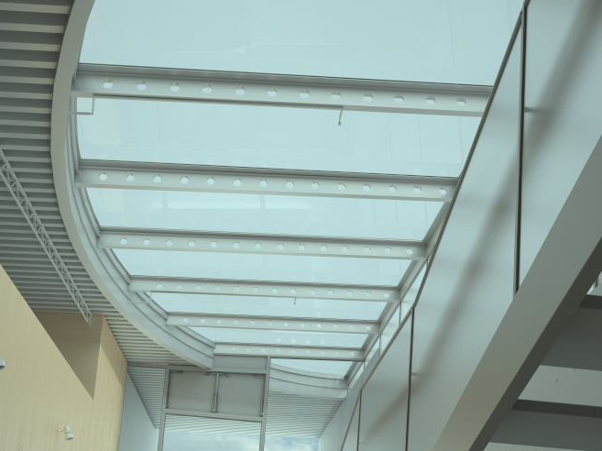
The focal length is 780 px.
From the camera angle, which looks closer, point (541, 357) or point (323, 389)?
point (541, 357)

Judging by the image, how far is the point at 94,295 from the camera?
11.9 meters

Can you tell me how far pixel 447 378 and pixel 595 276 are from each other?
47.3 inches

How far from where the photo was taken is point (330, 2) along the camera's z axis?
23.6 feet

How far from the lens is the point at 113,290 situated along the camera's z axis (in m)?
11.8

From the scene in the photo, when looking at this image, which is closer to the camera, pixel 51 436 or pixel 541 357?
pixel 541 357

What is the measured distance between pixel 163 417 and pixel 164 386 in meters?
0.63

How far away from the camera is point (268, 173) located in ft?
31.6

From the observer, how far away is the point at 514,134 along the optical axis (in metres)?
2.70

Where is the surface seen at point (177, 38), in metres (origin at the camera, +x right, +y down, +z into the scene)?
(-1.06, -1.51, 7.57)

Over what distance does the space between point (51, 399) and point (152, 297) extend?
411 cm

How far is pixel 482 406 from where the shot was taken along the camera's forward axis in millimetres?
2465

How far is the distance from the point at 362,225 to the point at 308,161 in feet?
5.75

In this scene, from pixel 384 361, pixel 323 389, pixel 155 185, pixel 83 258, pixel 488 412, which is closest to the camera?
pixel 488 412

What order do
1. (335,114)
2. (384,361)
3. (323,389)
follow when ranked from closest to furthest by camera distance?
1. (384,361)
2. (335,114)
3. (323,389)

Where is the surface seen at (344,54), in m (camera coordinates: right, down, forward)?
(0.38, -1.42, 7.77)

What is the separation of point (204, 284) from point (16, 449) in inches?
201

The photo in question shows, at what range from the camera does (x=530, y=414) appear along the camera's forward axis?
2485mm

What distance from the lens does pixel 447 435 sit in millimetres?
2816

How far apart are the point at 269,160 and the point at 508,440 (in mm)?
6815

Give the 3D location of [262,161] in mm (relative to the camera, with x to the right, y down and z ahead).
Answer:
(-431, -660, 9412)

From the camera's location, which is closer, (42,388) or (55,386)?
(42,388)

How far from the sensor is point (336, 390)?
1555 centimetres
